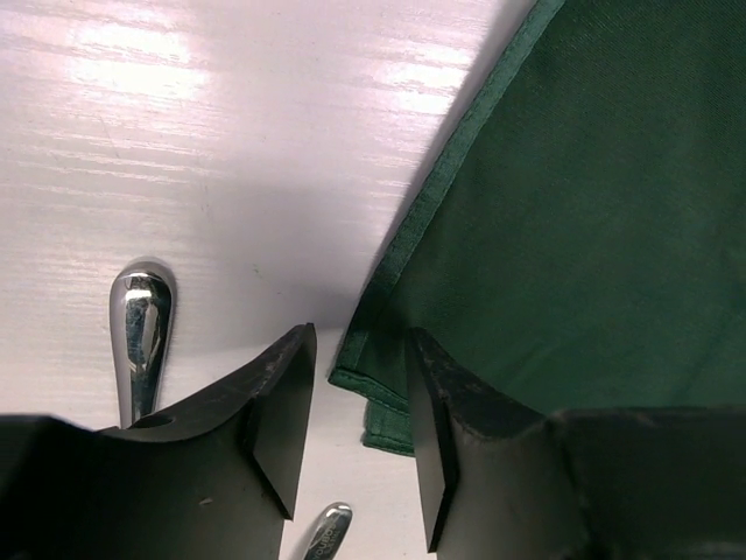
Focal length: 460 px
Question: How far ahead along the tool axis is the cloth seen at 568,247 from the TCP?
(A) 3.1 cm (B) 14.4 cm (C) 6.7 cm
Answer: (A)

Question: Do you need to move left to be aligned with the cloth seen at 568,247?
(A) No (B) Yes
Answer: (A)

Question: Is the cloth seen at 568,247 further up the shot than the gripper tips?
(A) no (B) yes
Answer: (B)

